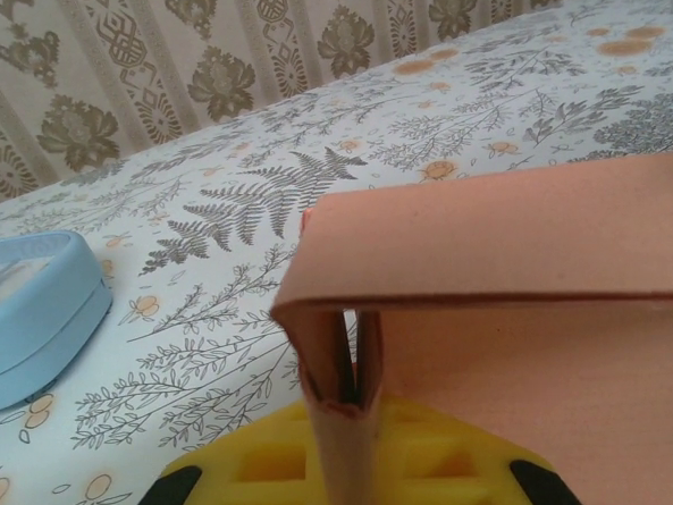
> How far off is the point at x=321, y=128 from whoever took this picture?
It's roughly 0.361 meters from the lens.
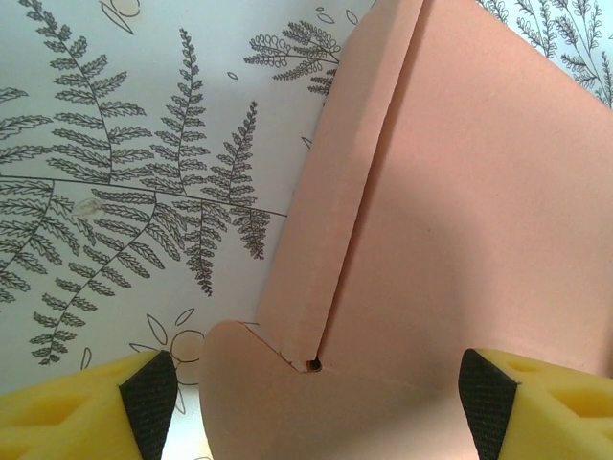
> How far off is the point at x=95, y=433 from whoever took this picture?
It's roughly 0.061 meters from the lens.
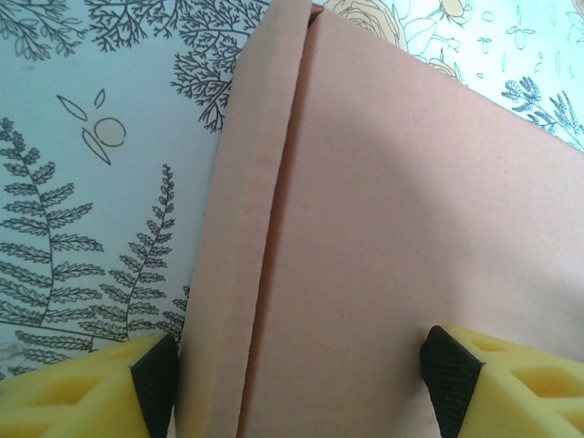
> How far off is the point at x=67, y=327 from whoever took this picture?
It's roughly 0.088 meters from the lens.
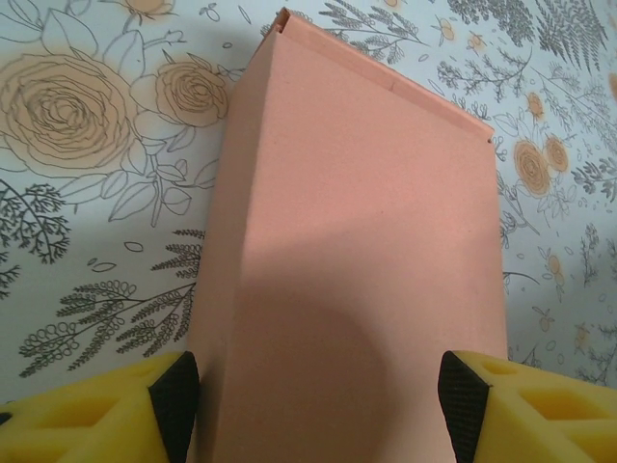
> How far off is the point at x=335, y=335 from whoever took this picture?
It's roughly 0.100 meters from the lens.
